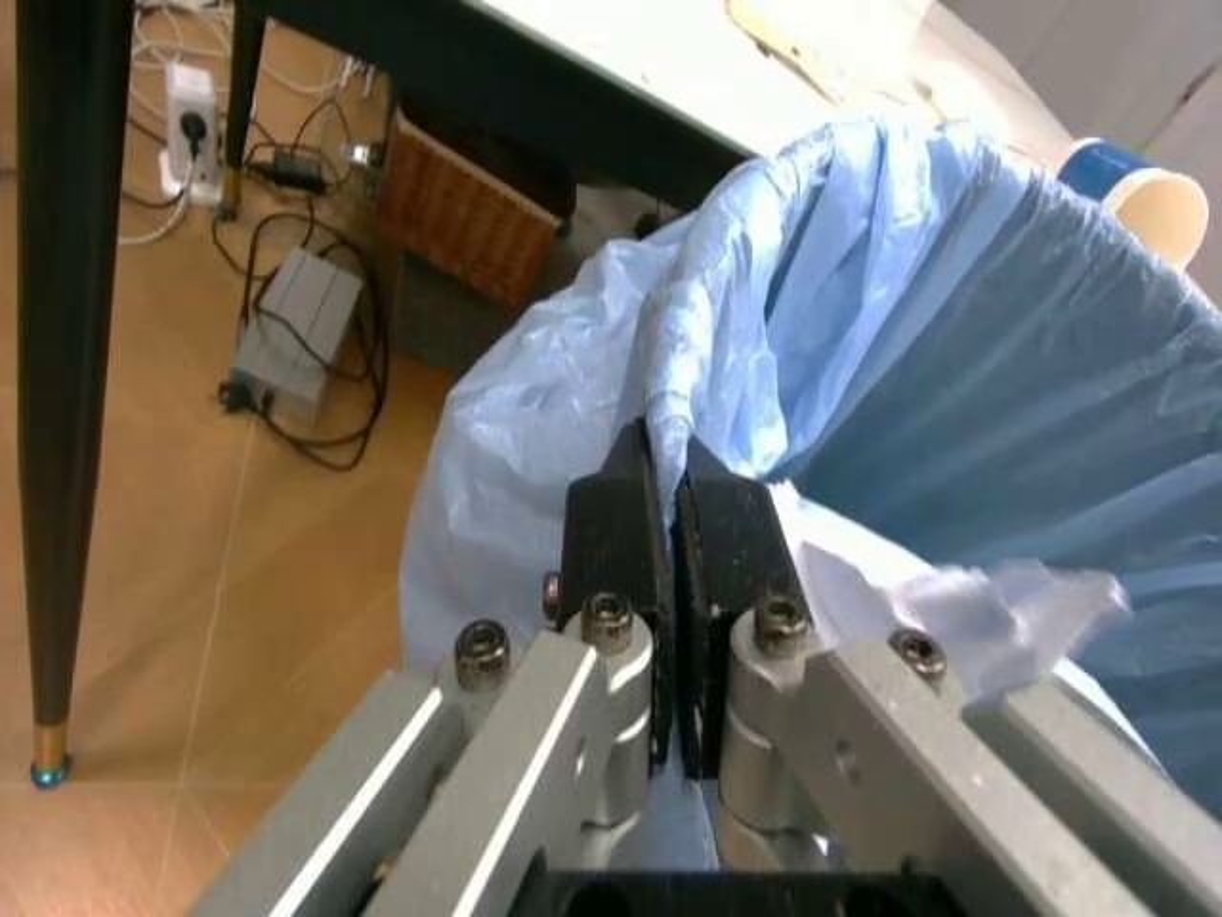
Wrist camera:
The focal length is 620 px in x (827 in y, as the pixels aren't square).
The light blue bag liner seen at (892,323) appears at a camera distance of 21.3 cm.
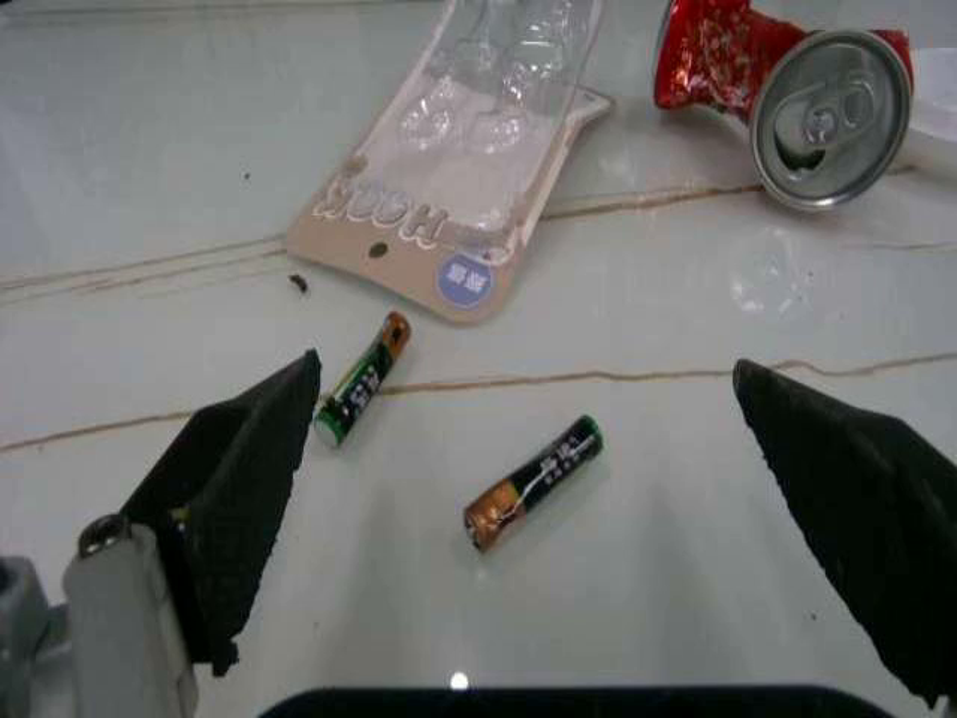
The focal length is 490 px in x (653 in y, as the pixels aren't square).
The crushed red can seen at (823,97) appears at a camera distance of 19.3 cm.
